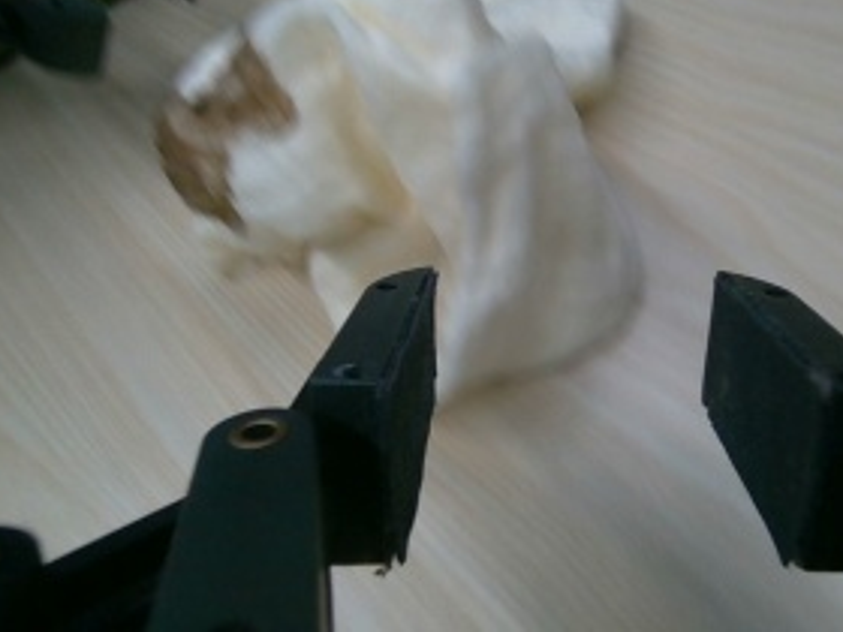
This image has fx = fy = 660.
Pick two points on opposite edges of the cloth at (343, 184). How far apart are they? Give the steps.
Actual size: about 11.4 cm
Edge pixels: (182, 197), (597, 164)
Apparent size = sqrt((597 - 182)^2 + (197 - 164)^2) = 416 px
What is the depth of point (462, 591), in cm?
14.3
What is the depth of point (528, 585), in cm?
14.1
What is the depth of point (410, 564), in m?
0.148
